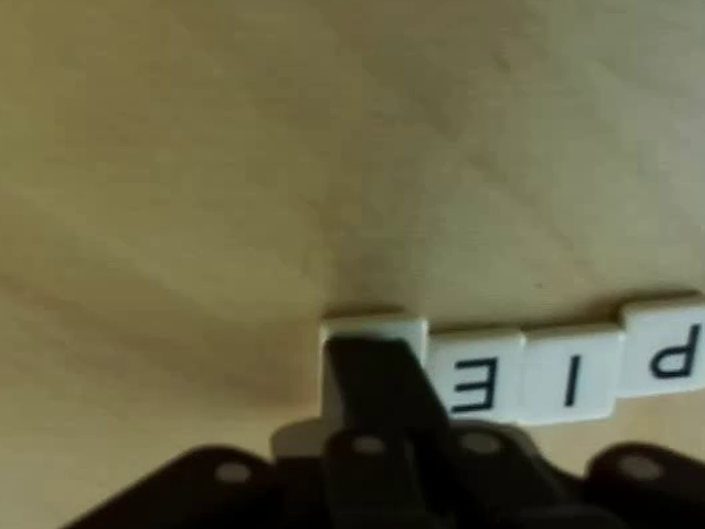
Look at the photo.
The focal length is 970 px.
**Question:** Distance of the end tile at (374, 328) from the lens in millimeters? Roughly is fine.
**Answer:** 175 mm

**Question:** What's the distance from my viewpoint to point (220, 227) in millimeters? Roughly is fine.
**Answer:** 161 mm

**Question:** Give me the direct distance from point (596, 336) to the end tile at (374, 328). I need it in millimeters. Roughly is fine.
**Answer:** 42 mm

